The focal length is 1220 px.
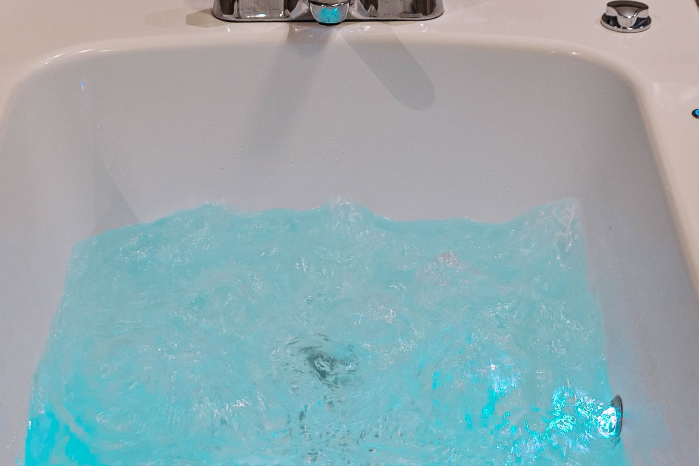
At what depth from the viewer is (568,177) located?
136cm

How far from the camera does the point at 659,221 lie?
110cm

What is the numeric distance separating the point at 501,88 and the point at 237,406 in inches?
19.7

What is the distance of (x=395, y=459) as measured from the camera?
1054 mm

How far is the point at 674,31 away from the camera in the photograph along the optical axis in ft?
4.42

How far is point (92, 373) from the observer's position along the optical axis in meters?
1.11

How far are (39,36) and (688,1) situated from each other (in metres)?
0.72

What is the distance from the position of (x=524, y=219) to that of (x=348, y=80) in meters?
0.25

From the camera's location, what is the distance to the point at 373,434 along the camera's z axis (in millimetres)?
1077

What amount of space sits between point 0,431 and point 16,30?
499 mm

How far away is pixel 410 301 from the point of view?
1207 millimetres

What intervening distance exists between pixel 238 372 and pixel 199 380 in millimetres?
38

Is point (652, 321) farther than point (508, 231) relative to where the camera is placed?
No

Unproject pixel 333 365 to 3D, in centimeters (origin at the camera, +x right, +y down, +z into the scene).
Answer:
(-1, 12, 113)

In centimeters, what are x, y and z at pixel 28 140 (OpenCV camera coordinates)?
(-33, -9, 124)

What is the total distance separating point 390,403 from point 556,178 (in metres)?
0.40

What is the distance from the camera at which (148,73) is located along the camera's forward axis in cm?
134

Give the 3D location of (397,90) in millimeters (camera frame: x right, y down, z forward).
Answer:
(53, -157, 1377)

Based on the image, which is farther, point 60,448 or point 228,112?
point 228,112

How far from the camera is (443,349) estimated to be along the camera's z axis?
1137 millimetres
